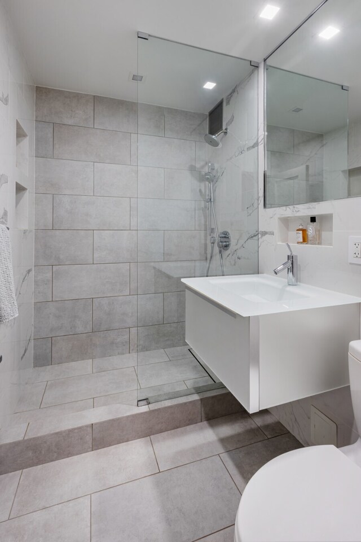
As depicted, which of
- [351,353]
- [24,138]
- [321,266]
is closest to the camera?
[351,353]

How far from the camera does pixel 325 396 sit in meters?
1.46

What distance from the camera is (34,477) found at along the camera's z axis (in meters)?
1.42

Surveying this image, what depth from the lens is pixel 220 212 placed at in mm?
1853

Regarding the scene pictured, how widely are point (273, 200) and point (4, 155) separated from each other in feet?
5.27

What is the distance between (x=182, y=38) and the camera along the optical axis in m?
1.74

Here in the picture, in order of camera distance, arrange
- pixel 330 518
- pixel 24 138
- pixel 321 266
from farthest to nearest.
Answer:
pixel 24 138 > pixel 321 266 > pixel 330 518

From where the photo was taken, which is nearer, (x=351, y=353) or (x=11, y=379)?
(x=351, y=353)

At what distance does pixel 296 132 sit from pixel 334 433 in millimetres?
1636

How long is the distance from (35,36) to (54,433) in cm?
235

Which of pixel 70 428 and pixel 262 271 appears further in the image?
pixel 262 271

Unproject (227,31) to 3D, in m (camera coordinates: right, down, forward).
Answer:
(0.28, -1.42, 1.68)

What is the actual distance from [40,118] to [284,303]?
2.38 m

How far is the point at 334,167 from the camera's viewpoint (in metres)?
1.39

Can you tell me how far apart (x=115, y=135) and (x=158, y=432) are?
7.67 ft

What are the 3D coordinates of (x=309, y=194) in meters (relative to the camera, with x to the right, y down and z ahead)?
(0.71, -0.42, 1.56)

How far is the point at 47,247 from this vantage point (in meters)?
2.39

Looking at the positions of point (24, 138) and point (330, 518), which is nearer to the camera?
point (330, 518)

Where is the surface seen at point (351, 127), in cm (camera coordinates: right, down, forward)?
(77, -65, 128)

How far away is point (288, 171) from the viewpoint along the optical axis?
173 centimetres

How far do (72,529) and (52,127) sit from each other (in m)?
2.61

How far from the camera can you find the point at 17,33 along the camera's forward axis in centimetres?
174

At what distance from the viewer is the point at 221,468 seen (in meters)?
1.46
